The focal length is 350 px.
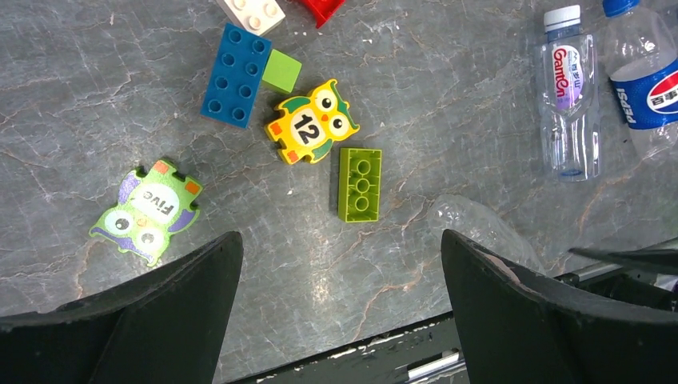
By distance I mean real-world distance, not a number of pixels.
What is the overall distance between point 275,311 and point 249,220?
0.287 ft

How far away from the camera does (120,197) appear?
235 mm

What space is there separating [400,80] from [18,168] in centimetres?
29.9

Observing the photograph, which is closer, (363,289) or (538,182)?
(363,289)

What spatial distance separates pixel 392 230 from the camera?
345 millimetres

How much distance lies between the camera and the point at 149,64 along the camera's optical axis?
24.6 cm

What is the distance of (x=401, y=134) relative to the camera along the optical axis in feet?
1.095

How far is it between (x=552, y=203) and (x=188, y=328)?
0.455m

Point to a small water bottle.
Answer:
[566, 104]

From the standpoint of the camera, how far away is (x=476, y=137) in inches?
14.54

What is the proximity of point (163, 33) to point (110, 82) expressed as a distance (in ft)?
0.165

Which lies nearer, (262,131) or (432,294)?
(262,131)

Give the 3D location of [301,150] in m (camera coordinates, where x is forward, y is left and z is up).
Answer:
(0.279, 0.034, 0.035)

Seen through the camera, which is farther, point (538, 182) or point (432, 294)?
point (538, 182)

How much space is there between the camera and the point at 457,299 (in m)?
0.126

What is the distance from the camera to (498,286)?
93 mm

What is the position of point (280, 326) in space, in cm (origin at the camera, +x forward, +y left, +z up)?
(31.3, 5.8, -12.1)

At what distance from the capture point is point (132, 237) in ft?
0.789
